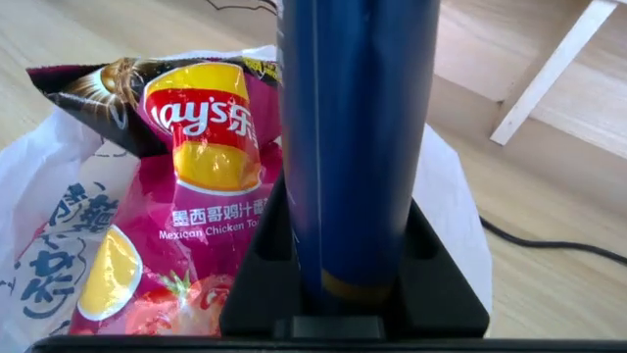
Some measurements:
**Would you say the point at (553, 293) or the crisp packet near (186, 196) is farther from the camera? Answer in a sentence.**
Of the point at (553, 293) and the crisp packet near (186, 196), the one sitting further away is the point at (553, 293).

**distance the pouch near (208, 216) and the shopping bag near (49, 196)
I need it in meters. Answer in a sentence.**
The straight-line distance between the pouch near (208, 216) and the shopping bag near (49, 196) is 0.089 meters.

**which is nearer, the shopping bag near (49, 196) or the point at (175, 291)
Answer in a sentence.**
Of the two, the shopping bag near (49, 196) and the point at (175, 291), the one nearest the camera is the point at (175, 291).

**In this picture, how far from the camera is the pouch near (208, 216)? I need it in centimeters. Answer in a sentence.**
The range from the camera to the pouch near (208, 216) is 11.5 centimeters.

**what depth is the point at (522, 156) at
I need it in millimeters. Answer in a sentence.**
From the viewpoint of this photo, the point at (522, 156) is 355 millimeters away.

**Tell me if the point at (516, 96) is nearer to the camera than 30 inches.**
yes

